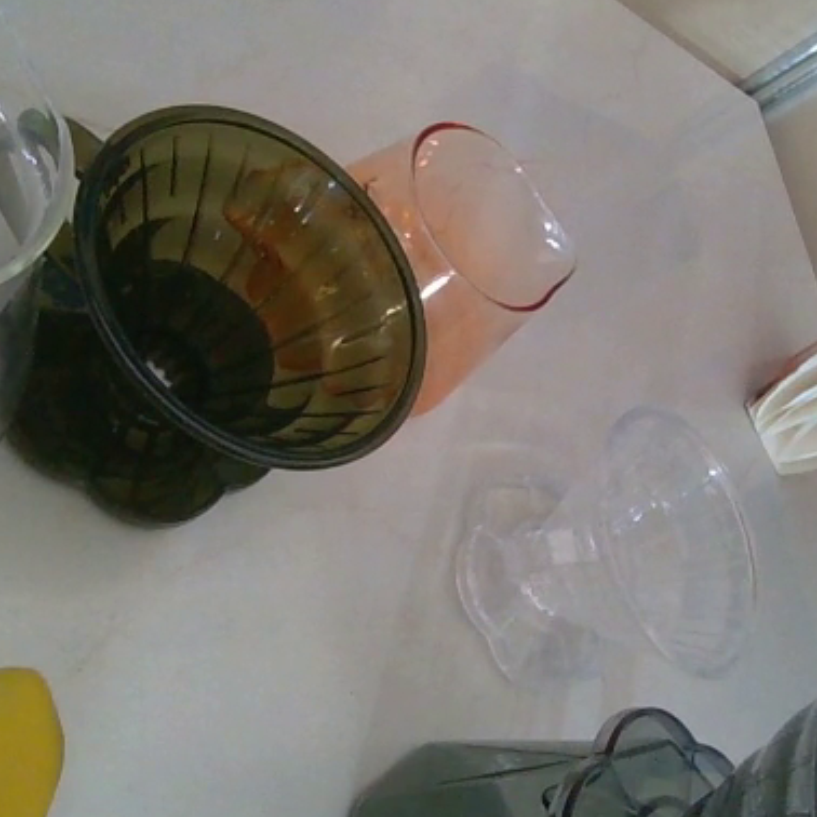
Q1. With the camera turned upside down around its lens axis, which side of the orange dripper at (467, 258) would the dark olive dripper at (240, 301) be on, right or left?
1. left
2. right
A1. 2.

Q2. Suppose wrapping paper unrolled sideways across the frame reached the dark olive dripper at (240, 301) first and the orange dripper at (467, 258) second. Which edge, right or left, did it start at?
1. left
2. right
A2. 1.

